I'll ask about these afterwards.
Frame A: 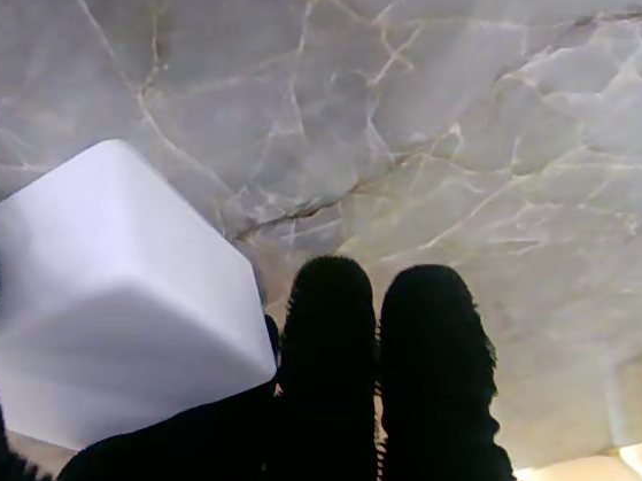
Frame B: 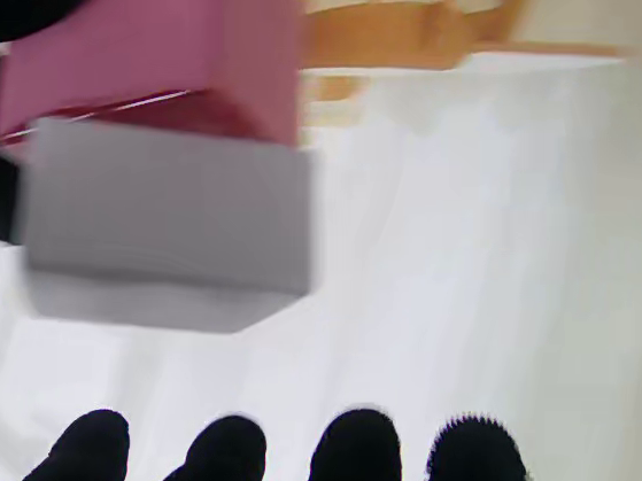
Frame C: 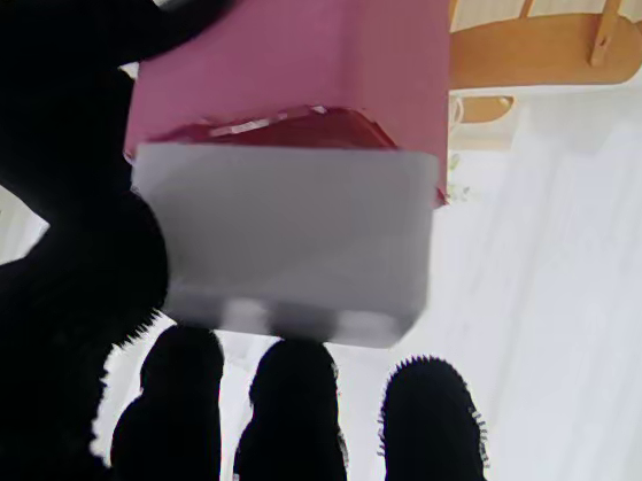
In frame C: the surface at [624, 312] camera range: 43.4 centimeters
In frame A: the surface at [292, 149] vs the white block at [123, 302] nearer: The white block at [123, 302]
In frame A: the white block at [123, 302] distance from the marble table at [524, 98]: 8.6 centimeters
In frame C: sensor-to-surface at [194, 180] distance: 11.1 centimeters
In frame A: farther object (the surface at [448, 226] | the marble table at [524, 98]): The surface at [448, 226]
